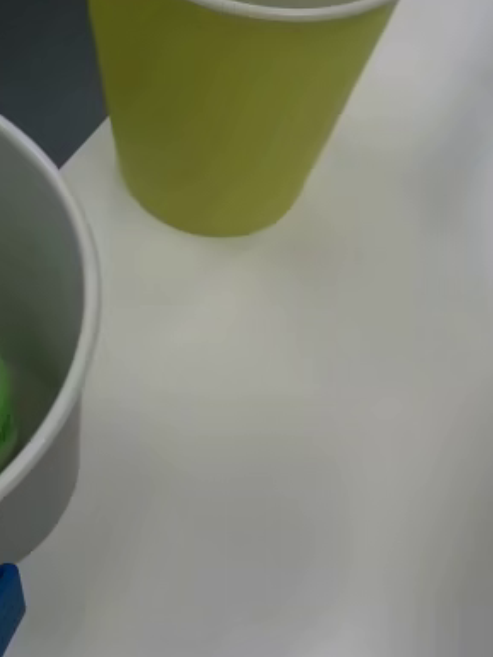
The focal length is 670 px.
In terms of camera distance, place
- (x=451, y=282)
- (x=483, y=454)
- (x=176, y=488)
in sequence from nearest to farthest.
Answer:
(x=176, y=488)
(x=483, y=454)
(x=451, y=282)

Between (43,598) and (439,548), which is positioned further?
(439,548)

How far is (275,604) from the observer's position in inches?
16.91

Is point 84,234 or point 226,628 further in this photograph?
point 226,628

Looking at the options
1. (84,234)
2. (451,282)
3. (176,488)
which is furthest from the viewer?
(451,282)

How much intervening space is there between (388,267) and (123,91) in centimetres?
25.5

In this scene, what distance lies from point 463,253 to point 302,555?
30.2 centimetres

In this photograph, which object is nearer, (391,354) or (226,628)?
(226,628)

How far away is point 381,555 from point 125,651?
183mm

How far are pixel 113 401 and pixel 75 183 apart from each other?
0.614 ft

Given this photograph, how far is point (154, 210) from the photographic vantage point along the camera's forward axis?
1.765 ft

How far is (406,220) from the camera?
59.2cm

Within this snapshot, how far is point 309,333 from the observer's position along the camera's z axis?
0.53 metres

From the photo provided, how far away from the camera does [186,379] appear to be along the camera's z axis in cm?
49.2

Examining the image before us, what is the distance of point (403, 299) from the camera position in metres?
0.56

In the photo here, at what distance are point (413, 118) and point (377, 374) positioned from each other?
0.893 feet

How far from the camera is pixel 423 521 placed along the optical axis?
472 millimetres

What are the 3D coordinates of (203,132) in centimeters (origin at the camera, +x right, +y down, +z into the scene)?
(-2.6, -12.0, 42.8)

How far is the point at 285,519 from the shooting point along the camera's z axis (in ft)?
1.50

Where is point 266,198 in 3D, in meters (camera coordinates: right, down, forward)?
(0.016, -0.097, 0.517)

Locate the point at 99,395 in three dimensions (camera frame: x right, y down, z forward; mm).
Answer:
(-104, 48, 477)

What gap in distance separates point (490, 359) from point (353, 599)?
0.23m

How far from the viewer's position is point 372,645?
427 millimetres
